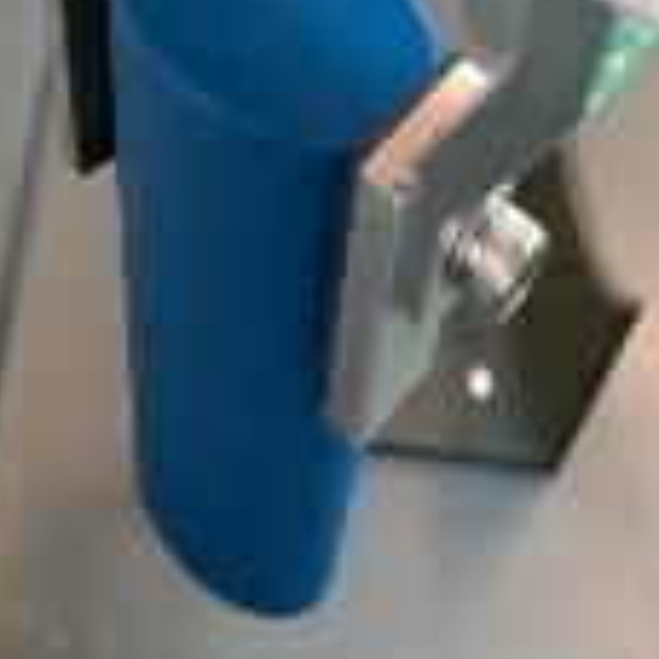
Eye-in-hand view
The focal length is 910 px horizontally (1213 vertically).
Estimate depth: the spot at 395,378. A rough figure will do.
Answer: It's about 0.14 m away.
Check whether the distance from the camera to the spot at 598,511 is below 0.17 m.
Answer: No.
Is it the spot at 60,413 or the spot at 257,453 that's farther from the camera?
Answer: The spot at 60,413 sits farther back.
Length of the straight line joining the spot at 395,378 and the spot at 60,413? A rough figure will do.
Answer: I get 0.23 m.
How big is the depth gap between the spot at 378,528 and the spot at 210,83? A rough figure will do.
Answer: Roughly 0.22 m.
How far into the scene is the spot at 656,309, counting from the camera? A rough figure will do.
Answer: Approximately 0.43 m.
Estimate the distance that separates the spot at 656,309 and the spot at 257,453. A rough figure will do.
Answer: Around 0.32 m, point to point.
